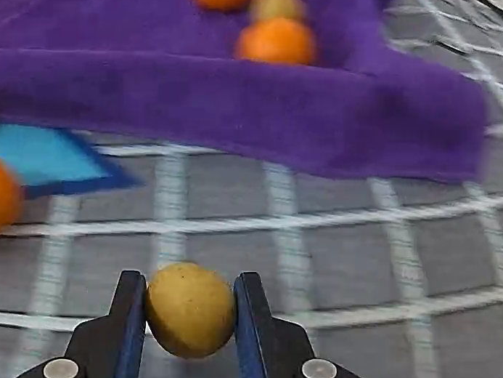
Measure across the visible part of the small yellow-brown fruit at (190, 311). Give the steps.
Actual size ≈ 2.5 cm
Edge pixels: (190, 262), (190, 359)
Apparent size = 359 - 262 = 97 px
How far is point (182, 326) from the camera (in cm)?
10.3
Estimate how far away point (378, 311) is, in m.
0.134
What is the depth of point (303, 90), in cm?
16.1
